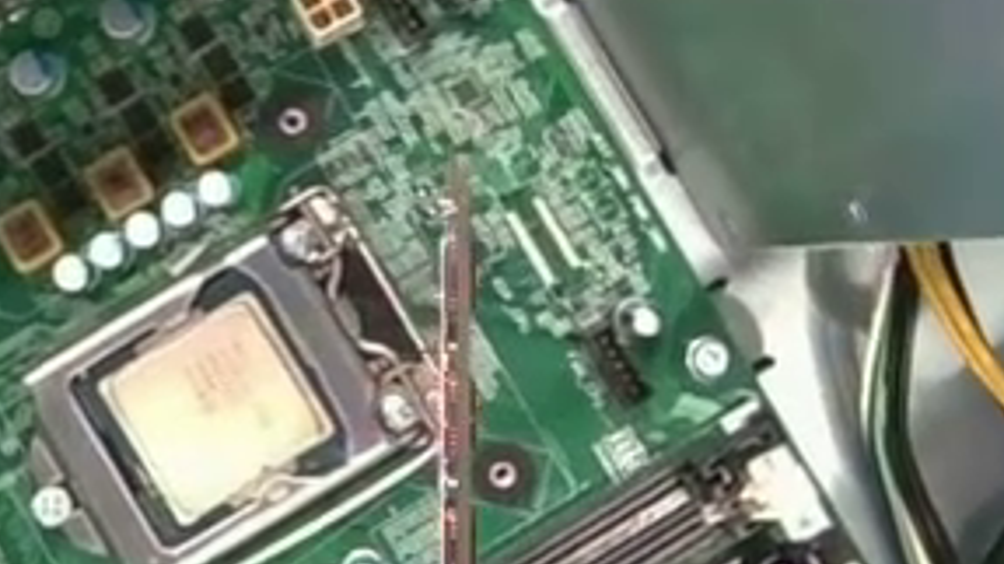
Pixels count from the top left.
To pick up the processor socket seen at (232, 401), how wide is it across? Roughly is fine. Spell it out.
forty-six millimetres
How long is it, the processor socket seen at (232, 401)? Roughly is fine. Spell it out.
sixty-seven millimetres
